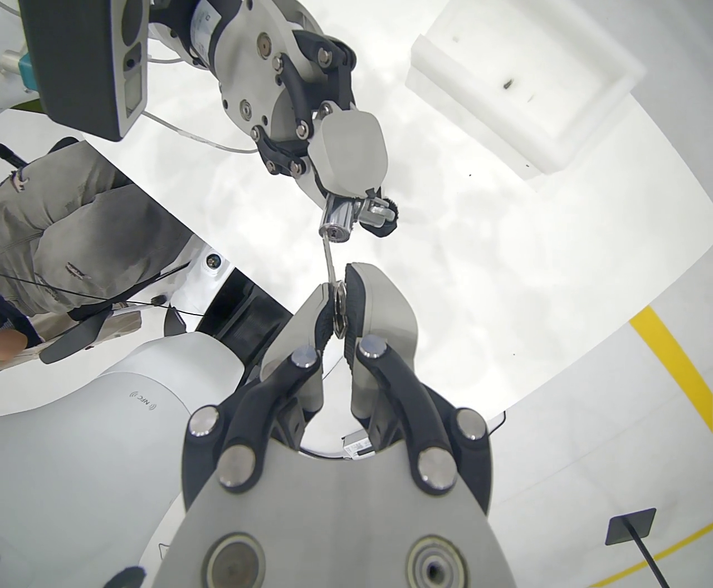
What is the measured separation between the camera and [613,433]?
118.7 centimetres

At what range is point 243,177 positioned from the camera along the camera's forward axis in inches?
17.86

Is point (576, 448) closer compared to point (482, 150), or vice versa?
point (482, 150)

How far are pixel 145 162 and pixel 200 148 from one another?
118 millimetres

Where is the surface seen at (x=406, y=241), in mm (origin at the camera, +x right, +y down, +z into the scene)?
(101, -71, 443)

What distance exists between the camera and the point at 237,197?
0.467 metres

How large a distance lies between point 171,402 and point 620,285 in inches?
28.77

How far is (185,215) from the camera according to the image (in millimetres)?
493

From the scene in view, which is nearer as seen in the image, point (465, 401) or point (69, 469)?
point (69, 469)

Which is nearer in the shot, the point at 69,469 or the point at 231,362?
the point at 69,469

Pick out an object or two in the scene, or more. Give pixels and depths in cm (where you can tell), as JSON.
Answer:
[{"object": "flat silver key", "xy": [329, 262]}, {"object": "blocky white foam tray", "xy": [472, 128], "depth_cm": 37.4}]

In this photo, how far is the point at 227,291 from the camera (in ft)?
2.849

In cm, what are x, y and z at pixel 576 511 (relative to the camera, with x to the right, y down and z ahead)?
(134.2, 131.4, 136.9)

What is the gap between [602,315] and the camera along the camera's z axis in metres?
0.424

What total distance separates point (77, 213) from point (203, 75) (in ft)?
1.600

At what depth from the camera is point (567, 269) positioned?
0.412 meters

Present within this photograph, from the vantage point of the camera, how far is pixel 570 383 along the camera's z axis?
1144 mm

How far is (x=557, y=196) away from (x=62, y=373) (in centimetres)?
252.2
